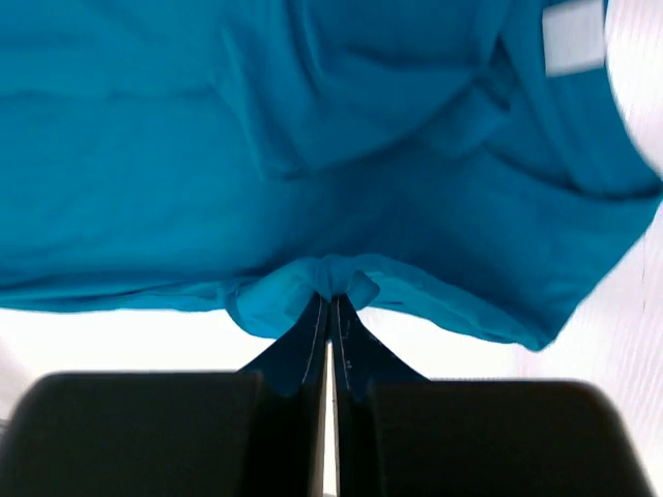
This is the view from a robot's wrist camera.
What's the z-distance of the bunched cloth at column 342, row 155 from the camera (centimetres)? A rough figure will do.

23

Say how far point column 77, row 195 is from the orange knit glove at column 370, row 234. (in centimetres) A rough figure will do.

Not in the image.

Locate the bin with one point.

Not visible.

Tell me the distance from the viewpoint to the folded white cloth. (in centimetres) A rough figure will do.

No folded white cloth in this image.

At which pixel can you see a white neck tag, and how far away, in centimetres?

column 573, row 37, 18 cm

Quick check: how far is point column 497, row 215 from point column 18, row 45 (centimetres)? A rough figure will do.

31

